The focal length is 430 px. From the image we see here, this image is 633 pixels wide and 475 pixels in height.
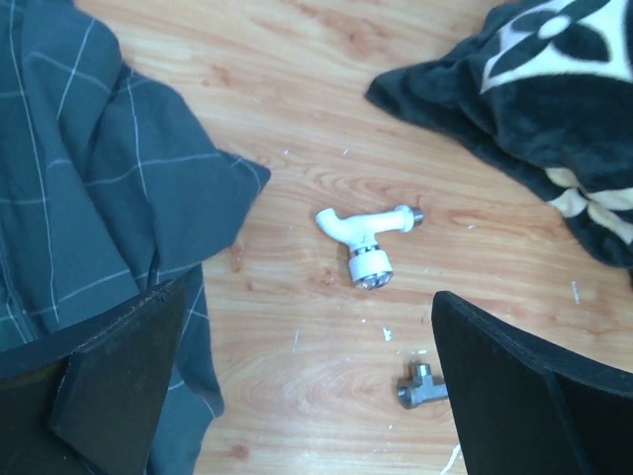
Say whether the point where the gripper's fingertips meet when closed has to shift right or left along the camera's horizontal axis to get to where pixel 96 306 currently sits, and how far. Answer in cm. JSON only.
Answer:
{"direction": "left", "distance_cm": 15.0}

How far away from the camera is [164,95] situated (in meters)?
0.36

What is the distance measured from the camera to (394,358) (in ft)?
1.38

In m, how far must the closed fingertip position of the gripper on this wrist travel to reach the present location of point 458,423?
0.06

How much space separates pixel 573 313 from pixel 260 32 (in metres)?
0.47

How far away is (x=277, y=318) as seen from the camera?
392 mm

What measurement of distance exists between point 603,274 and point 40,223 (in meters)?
0.60

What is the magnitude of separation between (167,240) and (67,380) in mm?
264

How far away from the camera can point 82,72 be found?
0.33 meters

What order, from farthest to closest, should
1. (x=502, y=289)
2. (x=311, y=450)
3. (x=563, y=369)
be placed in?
(x=502, y=289) > (x=311, y=450) > (x=563, y=369)

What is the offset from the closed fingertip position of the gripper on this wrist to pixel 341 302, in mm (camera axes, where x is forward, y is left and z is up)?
(266, -27, -43)

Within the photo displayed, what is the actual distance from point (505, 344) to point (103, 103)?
0.35m

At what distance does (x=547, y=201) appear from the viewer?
51.3 centimetres

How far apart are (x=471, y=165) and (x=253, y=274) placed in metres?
0.28

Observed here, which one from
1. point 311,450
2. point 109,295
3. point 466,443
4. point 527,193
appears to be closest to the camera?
point 466,443

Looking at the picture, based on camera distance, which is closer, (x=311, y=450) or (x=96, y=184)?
(x=96, y=184)

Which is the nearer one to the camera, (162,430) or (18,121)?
(162,430)

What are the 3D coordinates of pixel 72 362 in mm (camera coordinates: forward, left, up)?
(80, 46, -24)

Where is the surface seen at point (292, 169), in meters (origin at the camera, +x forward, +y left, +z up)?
(0.427, 0.024, 0.067)

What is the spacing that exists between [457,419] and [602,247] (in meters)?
0.49

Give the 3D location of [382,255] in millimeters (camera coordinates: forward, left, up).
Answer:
(401, -61, -17)

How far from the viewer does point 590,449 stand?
0.07 m

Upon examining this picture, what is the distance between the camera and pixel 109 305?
0.29m

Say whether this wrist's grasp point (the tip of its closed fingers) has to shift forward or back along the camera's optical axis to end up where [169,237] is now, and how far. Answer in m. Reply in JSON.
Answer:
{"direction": "forward", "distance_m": 0.183}

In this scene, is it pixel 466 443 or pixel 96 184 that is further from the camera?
pixel 96 184

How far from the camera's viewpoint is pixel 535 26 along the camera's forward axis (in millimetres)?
404

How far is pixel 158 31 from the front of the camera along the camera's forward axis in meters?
0.41
